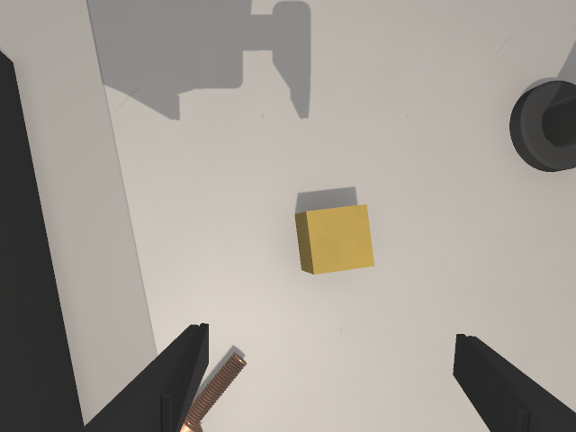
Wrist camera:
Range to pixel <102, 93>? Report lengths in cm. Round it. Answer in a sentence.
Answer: Looking through the camera, pixel <102, 93> is about 128 centimeters away.
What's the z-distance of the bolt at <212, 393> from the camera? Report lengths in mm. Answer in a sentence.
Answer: The distance from the camera to the bolt at <212, 393> is 400 millimeters.
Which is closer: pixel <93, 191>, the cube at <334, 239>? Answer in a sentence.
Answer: In this photo, of pixel <93, 191> and the cube at <334, 239>, the one closer to the camera is the cube at <334, 239>.
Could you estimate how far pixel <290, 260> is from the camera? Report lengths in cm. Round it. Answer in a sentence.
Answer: Looking through the camera, pixel <290, 260> is about 44 centimeters away.
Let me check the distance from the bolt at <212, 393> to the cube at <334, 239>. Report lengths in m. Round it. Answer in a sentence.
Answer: A string stretched from the bolt at <212, 393> to the cube at <334, 239> would measure 0.17 meters.
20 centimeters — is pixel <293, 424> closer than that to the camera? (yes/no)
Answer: no
